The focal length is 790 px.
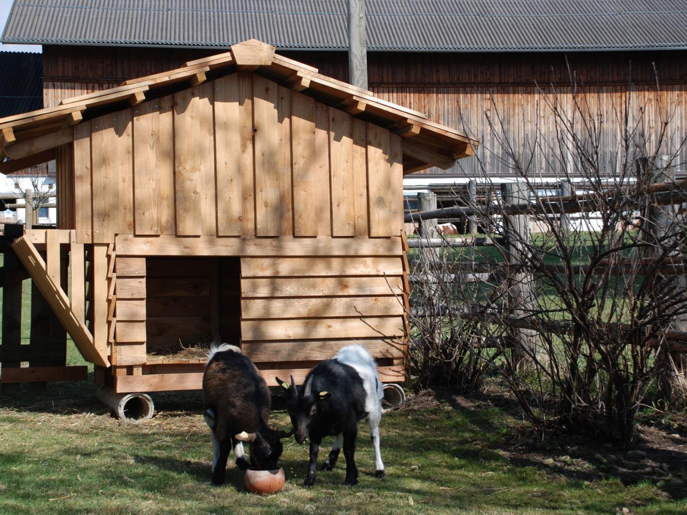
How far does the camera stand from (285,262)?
8.90 meters

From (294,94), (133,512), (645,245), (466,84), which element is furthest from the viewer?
(466,84)

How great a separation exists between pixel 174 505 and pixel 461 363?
15.6ft

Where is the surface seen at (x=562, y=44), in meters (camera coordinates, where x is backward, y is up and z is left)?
(-26.24, 7.03, -7.22)

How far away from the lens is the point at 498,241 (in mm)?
9577

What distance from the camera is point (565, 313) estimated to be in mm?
9267

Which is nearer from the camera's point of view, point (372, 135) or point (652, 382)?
point (652, 382)

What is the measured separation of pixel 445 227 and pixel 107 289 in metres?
15.9

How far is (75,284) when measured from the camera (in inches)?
321

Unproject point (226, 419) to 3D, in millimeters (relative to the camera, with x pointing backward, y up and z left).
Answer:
(-6255, -1282, 925)

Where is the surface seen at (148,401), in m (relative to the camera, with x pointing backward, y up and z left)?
(-8.68, -1.58, 2.15)

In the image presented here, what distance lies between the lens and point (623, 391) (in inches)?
258

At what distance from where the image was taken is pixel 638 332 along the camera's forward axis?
21.0ft

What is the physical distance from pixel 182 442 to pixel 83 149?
323 centimetres

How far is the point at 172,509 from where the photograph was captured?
17.9 feet

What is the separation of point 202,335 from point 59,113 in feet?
14.0

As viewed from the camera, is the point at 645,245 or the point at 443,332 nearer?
the point at 645,245

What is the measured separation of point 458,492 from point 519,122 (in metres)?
22.1

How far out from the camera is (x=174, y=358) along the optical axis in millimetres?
9872

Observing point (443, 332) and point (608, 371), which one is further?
point (443, 332)

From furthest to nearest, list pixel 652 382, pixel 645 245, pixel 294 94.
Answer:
1. pixel 294 94
2. pixel 652 382
3. pixel 645 245

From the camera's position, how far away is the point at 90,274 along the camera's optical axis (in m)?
8.94

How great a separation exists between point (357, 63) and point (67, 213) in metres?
4.86
